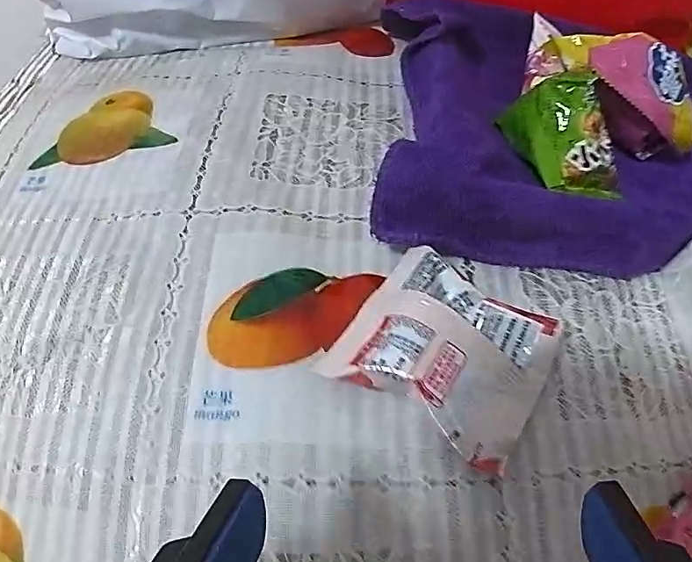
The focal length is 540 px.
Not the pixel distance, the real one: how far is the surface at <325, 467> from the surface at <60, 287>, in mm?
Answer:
138 mm
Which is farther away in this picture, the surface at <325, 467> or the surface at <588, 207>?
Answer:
the surface at <588, 207>
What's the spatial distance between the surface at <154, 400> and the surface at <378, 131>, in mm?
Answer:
181 mm
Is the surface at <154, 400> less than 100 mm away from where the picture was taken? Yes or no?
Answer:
no
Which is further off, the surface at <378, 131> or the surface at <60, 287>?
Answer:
the surface at <378, 131>
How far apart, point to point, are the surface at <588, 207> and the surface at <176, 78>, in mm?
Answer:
251 mm
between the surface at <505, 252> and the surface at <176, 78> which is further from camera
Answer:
the surface at <176, 78>
